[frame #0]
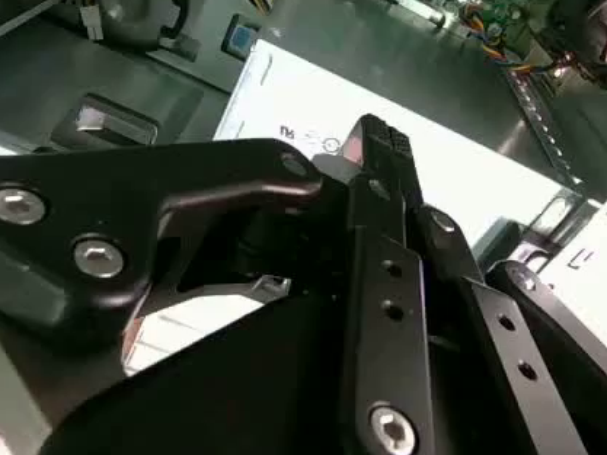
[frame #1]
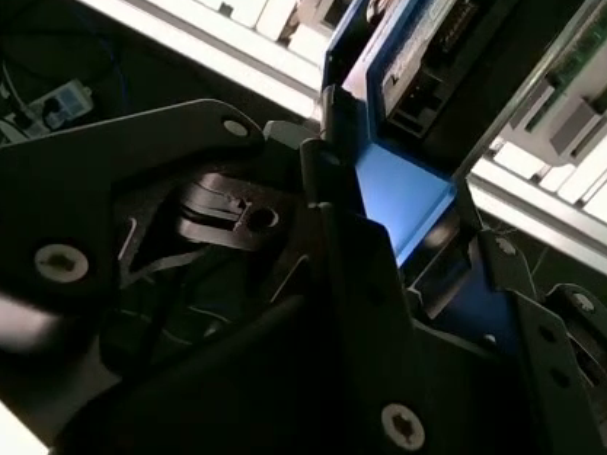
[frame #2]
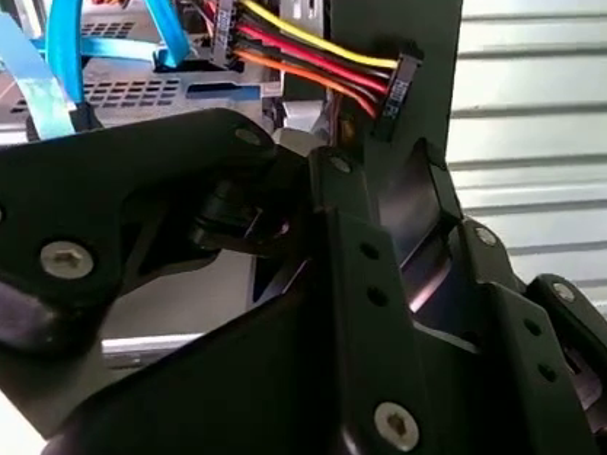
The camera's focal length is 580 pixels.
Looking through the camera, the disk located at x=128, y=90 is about 9 inches away.
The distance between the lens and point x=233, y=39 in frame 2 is 6 inches.
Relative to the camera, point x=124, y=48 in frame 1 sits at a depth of 49 inches.
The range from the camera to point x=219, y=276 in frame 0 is 4 inches.
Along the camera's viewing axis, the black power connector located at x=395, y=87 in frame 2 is 6 inches out.
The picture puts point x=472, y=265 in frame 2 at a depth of 4 inches.
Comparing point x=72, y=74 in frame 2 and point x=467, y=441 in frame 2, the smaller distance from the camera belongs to point x=467, y=441 in frame 2.
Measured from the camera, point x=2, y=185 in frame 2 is 3 inches away.
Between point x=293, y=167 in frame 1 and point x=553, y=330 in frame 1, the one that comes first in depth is point x=553, y=330 in frame 1.
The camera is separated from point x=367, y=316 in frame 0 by 3 inches.
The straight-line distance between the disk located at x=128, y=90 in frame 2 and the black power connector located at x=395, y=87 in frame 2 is 5 inches.
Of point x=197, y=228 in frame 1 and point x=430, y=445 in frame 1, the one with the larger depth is point x=197, y=228 in frame 1.
